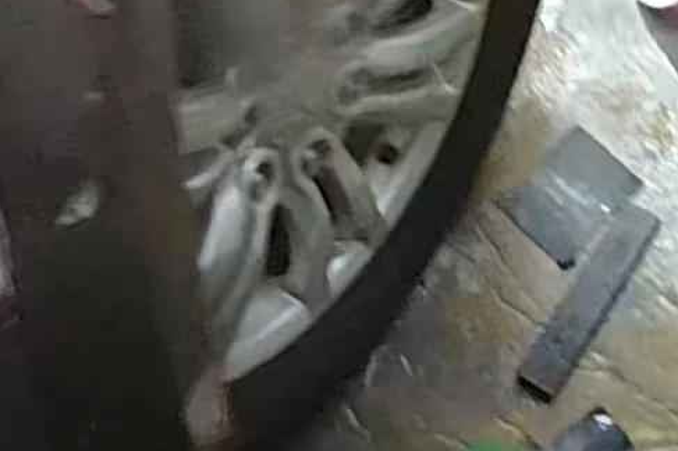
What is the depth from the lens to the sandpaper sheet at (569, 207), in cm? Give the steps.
Opposite edges: (610, 151), (528, 239)
Actual size parallel to the image plane: about 13.8 cm
Size in pixels = sqrt((610 - 528)^2 + (239 - 151)^2) = 120 px
Focal length: about 900 px
Depth = focal length * actual size / size in pixels = 900 * 13.8 / 120 = 103.5 cm
